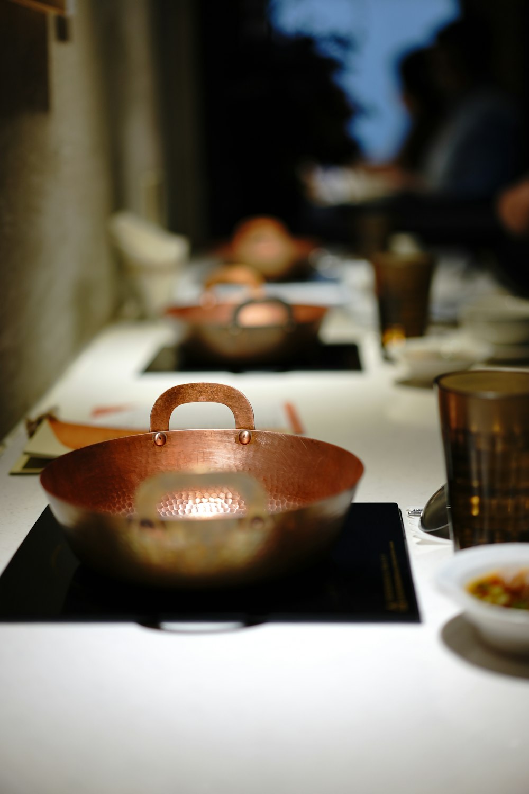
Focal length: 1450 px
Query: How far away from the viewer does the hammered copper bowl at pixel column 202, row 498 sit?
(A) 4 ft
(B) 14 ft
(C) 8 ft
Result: A
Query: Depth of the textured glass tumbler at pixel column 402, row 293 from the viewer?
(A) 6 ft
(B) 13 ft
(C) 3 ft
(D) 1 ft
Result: A
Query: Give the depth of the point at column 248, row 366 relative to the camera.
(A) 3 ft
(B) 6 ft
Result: B
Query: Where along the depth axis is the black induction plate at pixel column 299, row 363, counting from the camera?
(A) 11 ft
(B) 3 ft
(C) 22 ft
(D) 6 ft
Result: D
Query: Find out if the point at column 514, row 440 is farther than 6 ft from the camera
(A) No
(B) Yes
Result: A
